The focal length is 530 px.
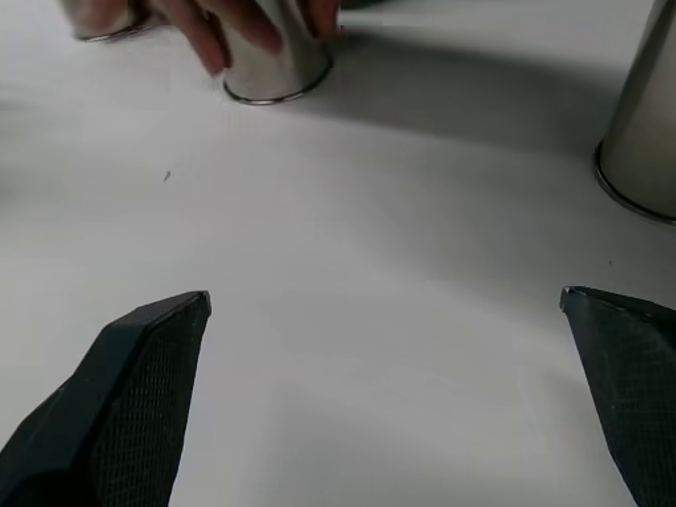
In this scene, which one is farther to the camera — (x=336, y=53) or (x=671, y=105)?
(x=336, y=53)

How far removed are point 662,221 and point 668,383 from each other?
0.133m

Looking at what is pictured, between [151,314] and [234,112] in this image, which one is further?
[234,112]

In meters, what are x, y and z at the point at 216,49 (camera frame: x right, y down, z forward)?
(-0.059, -0.098, 0.253)

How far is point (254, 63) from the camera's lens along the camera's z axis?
25.7cm

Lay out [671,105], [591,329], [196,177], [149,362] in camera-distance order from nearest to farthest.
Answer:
1. [149,362]
2. [591,329]
3. [671,105]
4. [196,177]

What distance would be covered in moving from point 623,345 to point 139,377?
73 millimetres

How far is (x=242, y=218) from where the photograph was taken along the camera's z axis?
0.696 feet

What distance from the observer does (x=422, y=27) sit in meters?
0.288

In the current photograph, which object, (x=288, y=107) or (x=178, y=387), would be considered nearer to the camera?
(x=178, y=387)

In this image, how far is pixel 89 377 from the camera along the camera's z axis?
0.067 meters

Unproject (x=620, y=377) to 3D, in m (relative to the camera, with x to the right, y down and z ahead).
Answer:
(0.045, 0.020, 0.083)

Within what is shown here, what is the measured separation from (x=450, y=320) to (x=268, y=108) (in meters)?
0.155

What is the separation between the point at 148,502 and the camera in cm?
7.0

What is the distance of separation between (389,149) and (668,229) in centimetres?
10.9

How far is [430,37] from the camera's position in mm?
279

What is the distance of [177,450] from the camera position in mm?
83

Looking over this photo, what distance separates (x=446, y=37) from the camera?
0.277m

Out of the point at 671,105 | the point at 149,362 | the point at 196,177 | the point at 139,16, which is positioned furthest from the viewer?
the point at 139,16

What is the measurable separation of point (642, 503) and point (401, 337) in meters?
0.087

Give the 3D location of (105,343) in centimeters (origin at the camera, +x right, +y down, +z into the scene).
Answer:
(-3.3, 1.3, 7.3)

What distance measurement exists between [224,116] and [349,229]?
11.0 cm

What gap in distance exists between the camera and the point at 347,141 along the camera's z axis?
23.5cm
